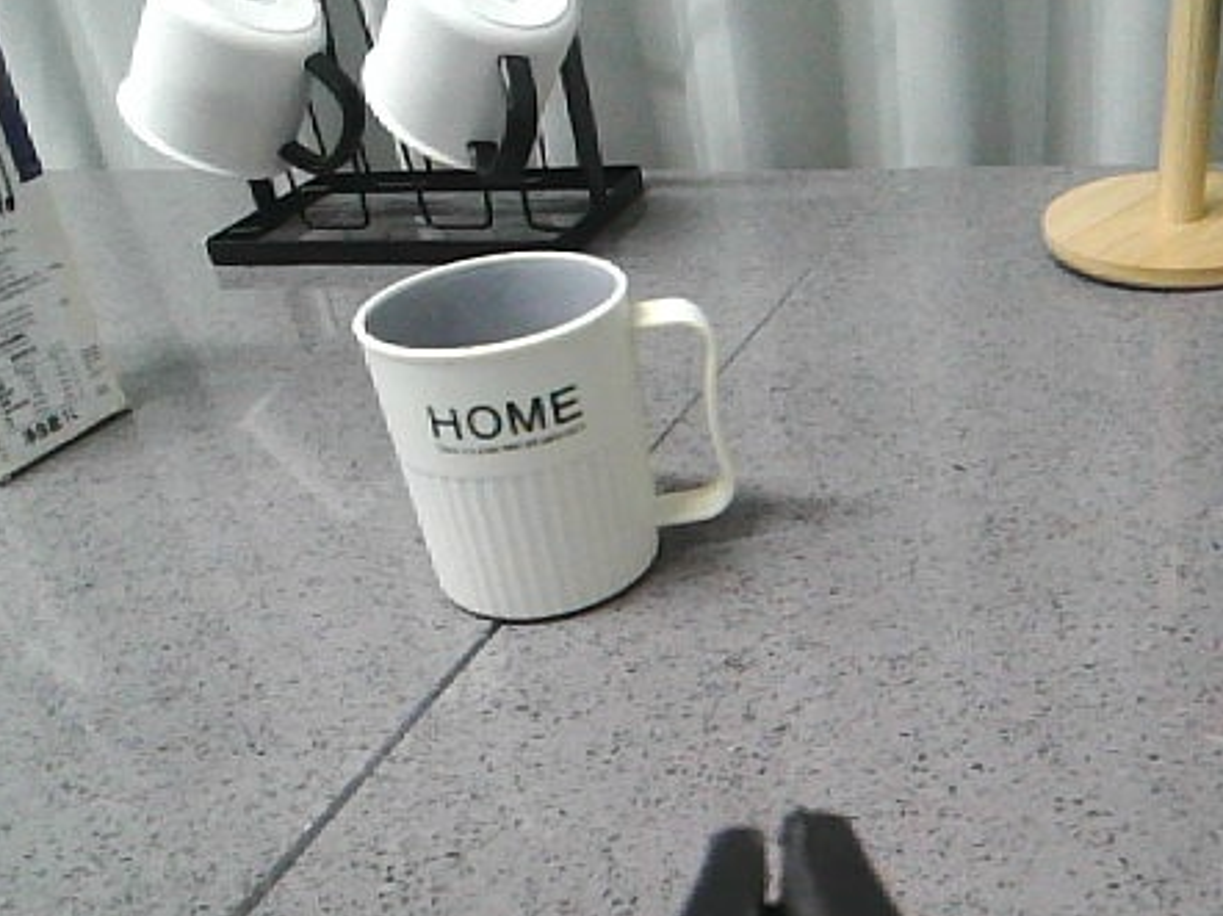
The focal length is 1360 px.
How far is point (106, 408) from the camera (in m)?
0.604
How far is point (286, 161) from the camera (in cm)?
74.7
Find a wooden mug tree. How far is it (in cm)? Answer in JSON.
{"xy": [1182, 225], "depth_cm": 63.7}
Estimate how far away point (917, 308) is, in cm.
62.3
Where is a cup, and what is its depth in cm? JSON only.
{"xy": [499, 352], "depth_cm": 38.2}
